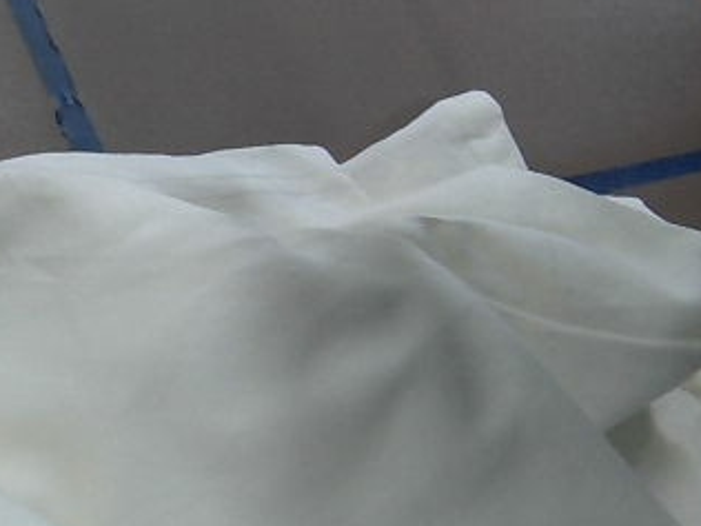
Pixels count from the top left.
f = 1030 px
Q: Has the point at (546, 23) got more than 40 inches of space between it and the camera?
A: no
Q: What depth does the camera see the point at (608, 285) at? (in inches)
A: 11.9 inches
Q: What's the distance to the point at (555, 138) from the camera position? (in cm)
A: 42.4 centimeters
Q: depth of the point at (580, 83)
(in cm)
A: 45.5 centimeters
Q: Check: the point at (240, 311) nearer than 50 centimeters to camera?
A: yes
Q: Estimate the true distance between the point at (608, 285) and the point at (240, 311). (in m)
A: 0.110 meters
